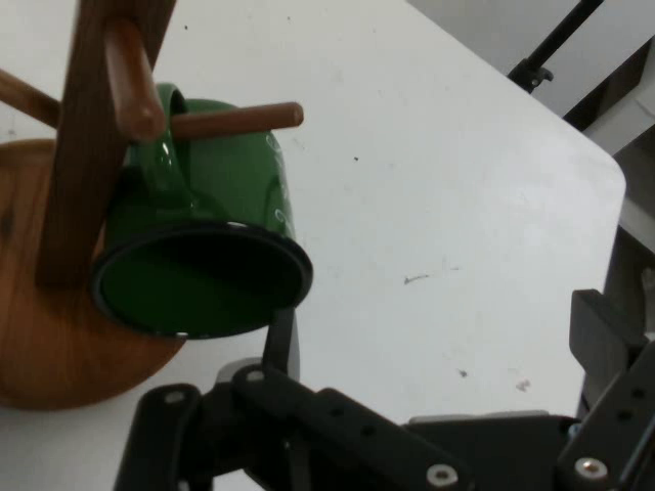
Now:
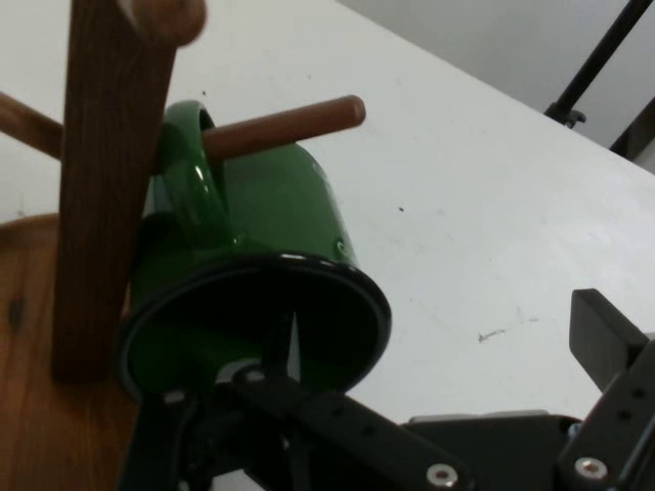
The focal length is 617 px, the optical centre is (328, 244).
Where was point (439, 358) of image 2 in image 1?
[367, 295]
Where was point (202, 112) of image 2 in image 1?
[174, 93]
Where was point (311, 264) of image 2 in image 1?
[250, 231]
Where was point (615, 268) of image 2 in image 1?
[538, 230]
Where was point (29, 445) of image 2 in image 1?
[14, 336]
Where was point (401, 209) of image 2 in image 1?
[354, 157]
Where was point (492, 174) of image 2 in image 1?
[446, 132]
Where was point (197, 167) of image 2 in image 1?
[164, 144]
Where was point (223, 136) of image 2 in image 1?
[189, 123]
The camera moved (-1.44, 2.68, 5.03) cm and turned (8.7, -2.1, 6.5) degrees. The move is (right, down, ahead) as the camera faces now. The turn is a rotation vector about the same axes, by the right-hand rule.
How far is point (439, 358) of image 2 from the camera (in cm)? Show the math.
In image 1: (367, 295)
Lens distortion: small
With the camera's turn undone = (367, 295) rotated by (-8.7, 2.1, -6.5) degrees = (402, 385)
Shift in x = 402 - 439 = -37 px
Pixels from centre = 402 - 328 = 74 px
Depth = (focal length * move right - pixels from centre * move ahead) / shift = (617 * (-1.44) - 74 * 5.03) / (-37) = (-888.48 - 372.22) / (-37) = -1260.7 / (-37) = 34.1 cm
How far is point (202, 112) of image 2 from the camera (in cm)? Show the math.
In image 1: (174, 93)
Lens distortion: small
With the camera's turn undone = (174, 93) rotated by (-8.7, 2.1, -6.5) degrees = (191, 207)
Shift in y = 207 - 112 = 95 px
Pixels from centre = 207 - 244 = -37 px
Depth = (focal length * move down - pixels from centre * move ahead) / shift = (617 * 2.68 - (-37) * 5.03) / 95 = (1653.56 - (-186.11)) / 95 = 1839.67 / 95 = 19.4 cm
